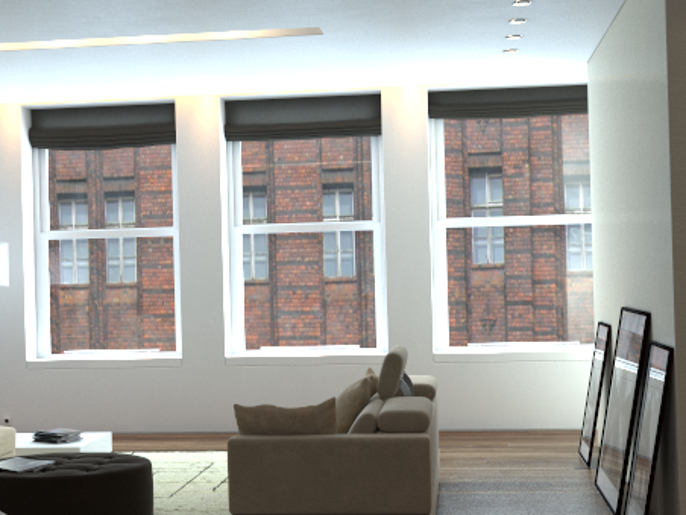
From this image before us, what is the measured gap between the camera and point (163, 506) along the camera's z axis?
26.5 ft

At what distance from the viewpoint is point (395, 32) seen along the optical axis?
9057mm

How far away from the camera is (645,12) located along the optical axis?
7406mm

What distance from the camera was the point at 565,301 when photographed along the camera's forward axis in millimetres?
12030

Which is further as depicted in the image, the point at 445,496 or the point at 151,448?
the point at 151,448

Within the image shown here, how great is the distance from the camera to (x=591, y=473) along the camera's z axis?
9228 mm

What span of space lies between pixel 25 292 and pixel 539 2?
5953mm

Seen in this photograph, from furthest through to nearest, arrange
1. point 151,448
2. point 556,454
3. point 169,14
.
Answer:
point 151,448 > point 556,454 > point 169,14

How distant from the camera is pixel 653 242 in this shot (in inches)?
289

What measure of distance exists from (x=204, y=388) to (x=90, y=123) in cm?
268

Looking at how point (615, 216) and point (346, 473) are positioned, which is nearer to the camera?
point (346, 473)

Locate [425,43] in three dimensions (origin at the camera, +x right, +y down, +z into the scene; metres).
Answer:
(0.58, -1.51, 9.53)

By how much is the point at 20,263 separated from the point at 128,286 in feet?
3.30

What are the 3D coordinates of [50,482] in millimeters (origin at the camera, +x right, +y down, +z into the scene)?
(-1550, 1192, 7062)

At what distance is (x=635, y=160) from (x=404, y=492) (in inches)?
104

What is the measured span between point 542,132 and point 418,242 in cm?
151

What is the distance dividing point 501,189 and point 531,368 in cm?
163

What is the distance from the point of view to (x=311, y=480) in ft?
21.7

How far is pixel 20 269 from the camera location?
12117 mm

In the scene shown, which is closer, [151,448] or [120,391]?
[151,448]

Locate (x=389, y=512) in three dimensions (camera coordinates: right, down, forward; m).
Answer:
(0.22, 1.25, 6.59)

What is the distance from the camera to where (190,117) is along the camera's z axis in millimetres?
11991

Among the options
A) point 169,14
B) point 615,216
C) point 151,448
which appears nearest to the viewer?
point 169,14
